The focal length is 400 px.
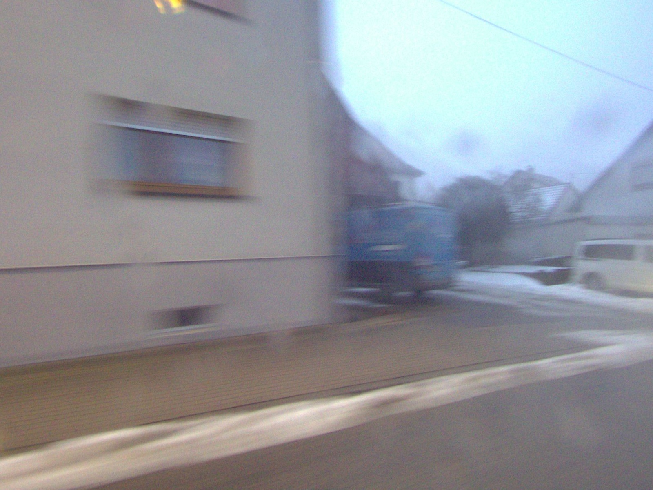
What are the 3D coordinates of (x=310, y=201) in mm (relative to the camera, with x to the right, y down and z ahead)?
(-269, -733, 6992)

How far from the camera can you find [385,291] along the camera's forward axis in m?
9.85

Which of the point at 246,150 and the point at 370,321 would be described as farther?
the point at 370,321

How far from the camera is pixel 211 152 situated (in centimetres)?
655

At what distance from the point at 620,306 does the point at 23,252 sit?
11996 mm

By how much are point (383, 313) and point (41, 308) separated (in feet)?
18.8

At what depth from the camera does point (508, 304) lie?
33.1ft

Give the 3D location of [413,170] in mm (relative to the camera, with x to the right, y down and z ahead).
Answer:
(6585, -5456, 30512)

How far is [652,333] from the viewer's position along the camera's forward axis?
707 cm

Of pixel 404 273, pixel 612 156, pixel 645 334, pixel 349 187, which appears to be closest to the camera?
pixel 645 334

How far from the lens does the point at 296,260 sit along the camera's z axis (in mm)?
6820

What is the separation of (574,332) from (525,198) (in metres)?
10.3

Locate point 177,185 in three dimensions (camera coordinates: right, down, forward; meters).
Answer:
(-2.24, -0.86, 6.03)

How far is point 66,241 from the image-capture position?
4858 millimetres

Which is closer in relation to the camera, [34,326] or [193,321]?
[34,326]

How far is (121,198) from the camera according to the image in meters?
5.23

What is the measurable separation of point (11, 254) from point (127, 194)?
1.45 meters

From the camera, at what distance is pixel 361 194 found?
697 inches

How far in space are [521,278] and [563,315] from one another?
6708mm

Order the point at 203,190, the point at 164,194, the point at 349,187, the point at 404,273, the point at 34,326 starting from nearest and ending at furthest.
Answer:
the point at 34,326 < the point at 164,194 < the point at 203,190 < the point at 404,273 < the point at 349,187

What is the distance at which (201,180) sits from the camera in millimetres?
6410

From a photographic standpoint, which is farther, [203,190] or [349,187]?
[349,187]

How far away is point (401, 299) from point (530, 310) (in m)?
3.05
